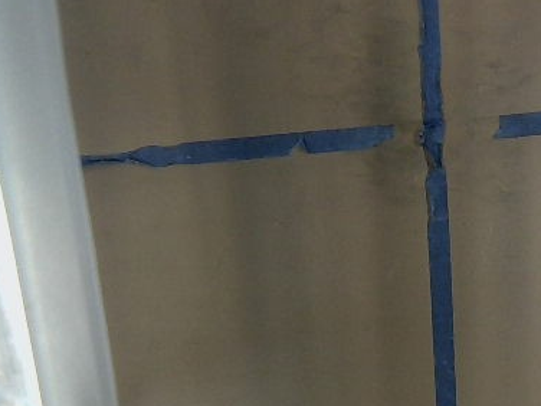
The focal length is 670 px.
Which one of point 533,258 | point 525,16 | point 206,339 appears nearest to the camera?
point 525,16

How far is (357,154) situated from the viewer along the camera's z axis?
30.0 cm

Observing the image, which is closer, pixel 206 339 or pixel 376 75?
pixel 376 75

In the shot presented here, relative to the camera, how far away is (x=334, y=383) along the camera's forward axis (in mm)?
326

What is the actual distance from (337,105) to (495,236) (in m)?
0.095

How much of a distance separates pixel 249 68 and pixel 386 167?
0.075 meters

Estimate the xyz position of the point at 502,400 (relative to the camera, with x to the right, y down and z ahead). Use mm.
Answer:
(116, 99, 319)

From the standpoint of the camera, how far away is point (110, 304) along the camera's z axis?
329mm

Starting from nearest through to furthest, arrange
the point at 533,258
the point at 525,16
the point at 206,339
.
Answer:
1. the point at 525,16
2. the point at 533,258
3. the point at 206,339

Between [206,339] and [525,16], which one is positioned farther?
[206,339]

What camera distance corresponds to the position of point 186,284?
322 mm

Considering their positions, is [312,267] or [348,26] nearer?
[348,26]

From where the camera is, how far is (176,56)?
29.9 cm

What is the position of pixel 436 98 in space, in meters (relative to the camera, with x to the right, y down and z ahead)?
(0.073, -0.046, 0.290)

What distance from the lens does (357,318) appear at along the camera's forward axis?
12.49 inches

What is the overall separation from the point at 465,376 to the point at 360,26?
17.5 cm

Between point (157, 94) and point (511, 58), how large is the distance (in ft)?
0.512

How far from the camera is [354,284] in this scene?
313mm

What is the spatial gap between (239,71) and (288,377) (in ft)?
0.489

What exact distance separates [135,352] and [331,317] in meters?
0.098

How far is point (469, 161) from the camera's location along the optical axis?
0.967ft

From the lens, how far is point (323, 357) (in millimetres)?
324

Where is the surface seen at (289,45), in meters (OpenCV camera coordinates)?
(0.009, -0.068, 0.292)
